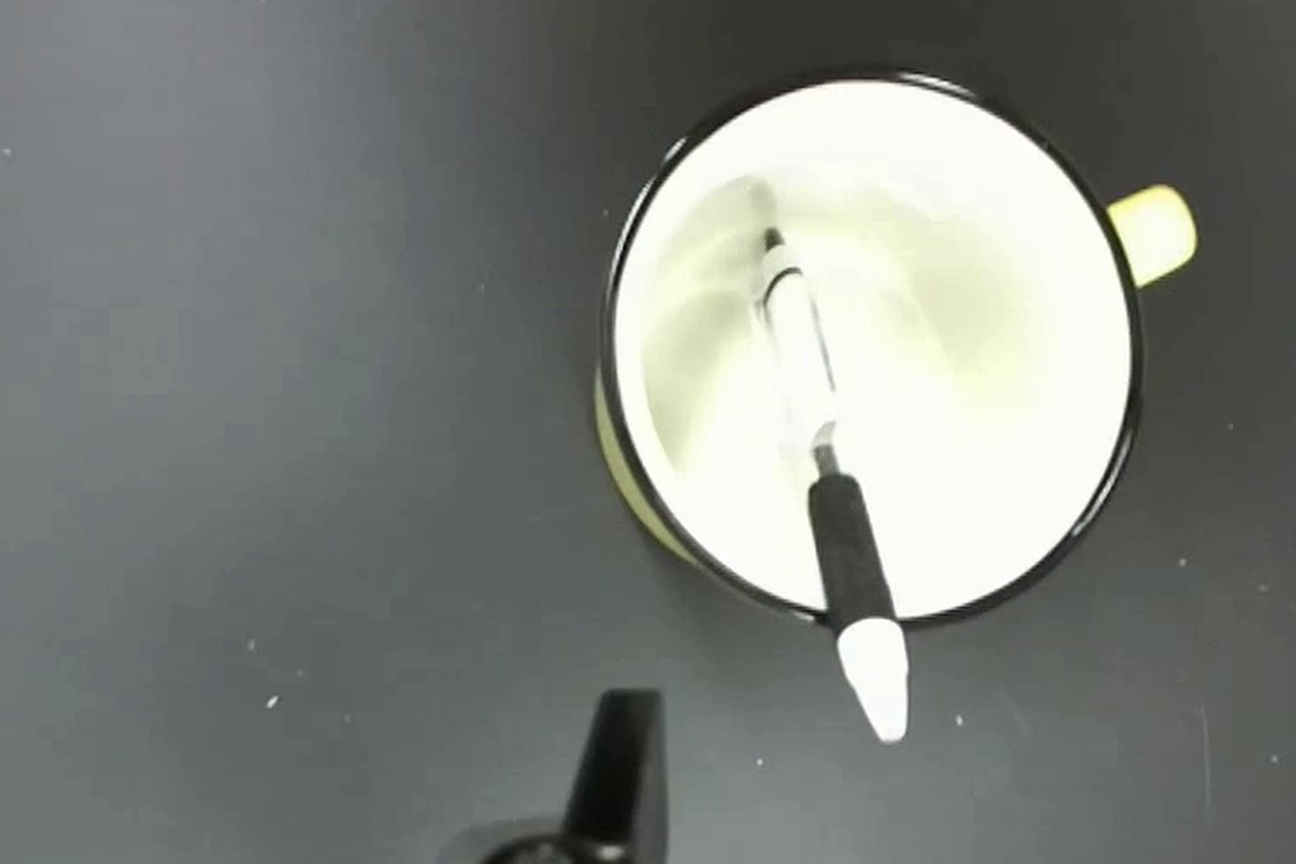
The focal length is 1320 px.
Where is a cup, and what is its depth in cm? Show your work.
Position in the image: (976, 263)
Edge pixels: (790, 611), (956, 86)
Apparent span = √((956 - 790)² + (611 - 86)²) = 551 px
True span ≈ 9.4 cm
Depth = focal length × true span / apparent span = 1320 × 9.4 / 551 = 22.5 cm
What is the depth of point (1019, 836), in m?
0.326
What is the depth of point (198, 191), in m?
0.282
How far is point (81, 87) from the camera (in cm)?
27.6
